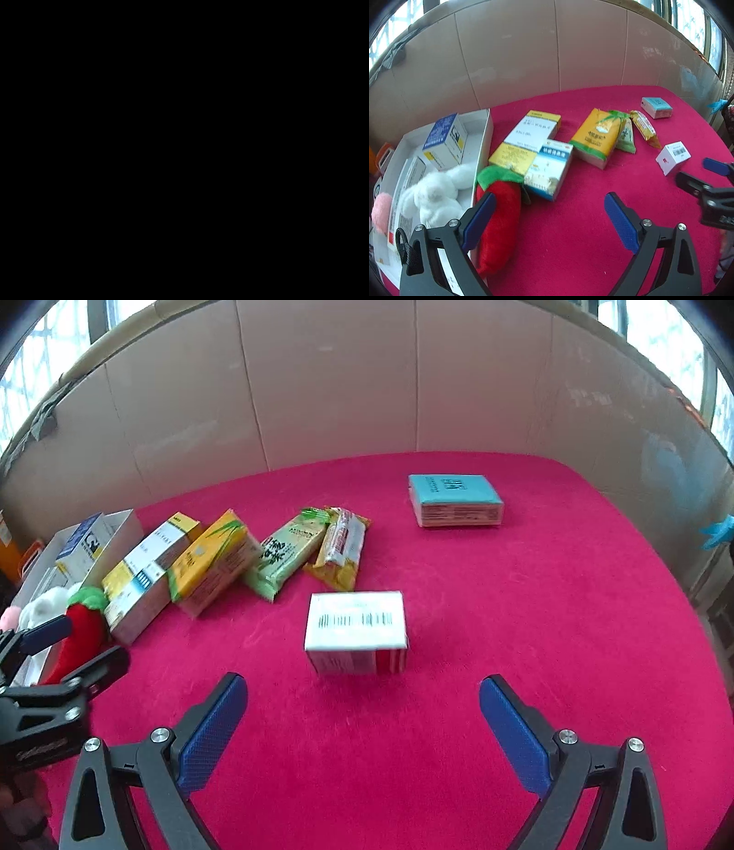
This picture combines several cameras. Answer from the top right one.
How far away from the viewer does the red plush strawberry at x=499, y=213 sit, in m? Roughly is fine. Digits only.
0.11

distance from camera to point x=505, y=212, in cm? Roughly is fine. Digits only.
11

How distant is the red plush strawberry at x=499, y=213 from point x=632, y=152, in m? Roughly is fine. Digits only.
0.19

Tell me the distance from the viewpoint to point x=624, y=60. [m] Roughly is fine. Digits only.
0.29

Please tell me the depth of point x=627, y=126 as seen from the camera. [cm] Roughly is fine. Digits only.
21

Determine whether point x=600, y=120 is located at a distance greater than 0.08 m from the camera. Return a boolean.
true

